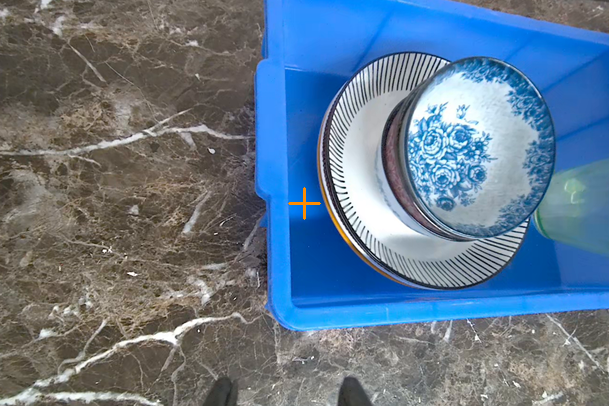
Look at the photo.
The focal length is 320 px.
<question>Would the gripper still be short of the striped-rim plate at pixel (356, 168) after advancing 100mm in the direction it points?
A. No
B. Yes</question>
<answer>B</answer>
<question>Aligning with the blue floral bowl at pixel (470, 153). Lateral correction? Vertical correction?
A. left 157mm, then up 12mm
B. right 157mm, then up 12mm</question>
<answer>B</answer>
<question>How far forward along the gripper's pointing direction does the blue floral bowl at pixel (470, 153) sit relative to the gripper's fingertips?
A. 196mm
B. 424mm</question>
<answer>A</answer>
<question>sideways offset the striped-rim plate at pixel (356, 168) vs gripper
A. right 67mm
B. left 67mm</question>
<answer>A</answer>
